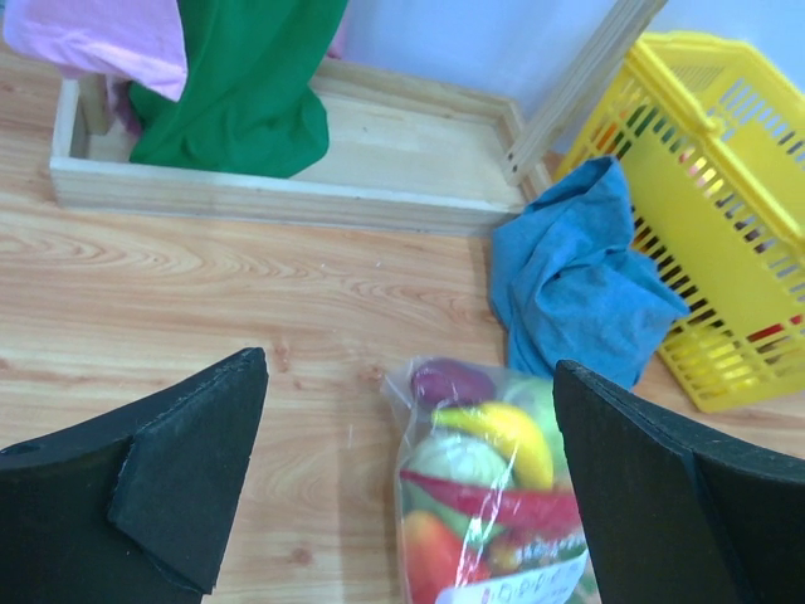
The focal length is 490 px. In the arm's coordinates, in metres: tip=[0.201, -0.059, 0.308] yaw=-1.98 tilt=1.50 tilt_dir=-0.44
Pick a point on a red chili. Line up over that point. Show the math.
Red chili: pixel (516, 508)
Going straight down, the gripper lands at: (264, 535)
Offset right in the image ~ 0.156 m
Offset up in the image ~ 0.014 m
Image right, in the arm's axes = (cos(yaw), sin(yaw)) = (cos(-1.98), sin(-1.98)) = (-0.398, -0.917)
Image up, in the arm's axes = (-sin(yaw), cos(yaw)) = (0.917, -0.398)
Move = offset right * image right + offset up * image up = 0.156 * (-0.398, -0.917) + 0.014 * (0.917, -0.398) = (-0.049, -0.149) m
Target = tip + move = (0.201, -0.059) + (-0.049, -0.149) = (0.152, -0.208) m
Distance to move = sqrt((-0.049)**2 + (-0.149)**2) = 0.157 m
Lined up before the move (within 0.02 m)? 0.157 >= 0.02, so no
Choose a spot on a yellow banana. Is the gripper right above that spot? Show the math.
Yellow banana: pixel (498, 422)
Going straight down, the gripper lands at: (264, 535)
Offset right in the image ~ 0.147 m
Offset up in the image ~ 0.078 m
Image right, in the arm's axes = (cos(yaw), sin(yaw)) = (cos(-1.98), sin(-1.98)) = (-0.398, -0.917)
Image up, in the arm's axes = (-sin(yaw), cos(yaw)) = (0.917, -0.398)
Move = offset right * image right + offset up * image up = 0.147 * (-0.398, -0.917) + 0.078 * (0.917, -0.398) = (0.013, -0.166) m
Target = tip + move = (0.201, -0.059) + (0.013, -0.166) = (0.214, -0.225) m
Distance to move = sqrt(0.013**2 + (-0.166)**2) = 0.167 m
Lined up (within 0.02 m)? 0.167 >= 0.02, so no
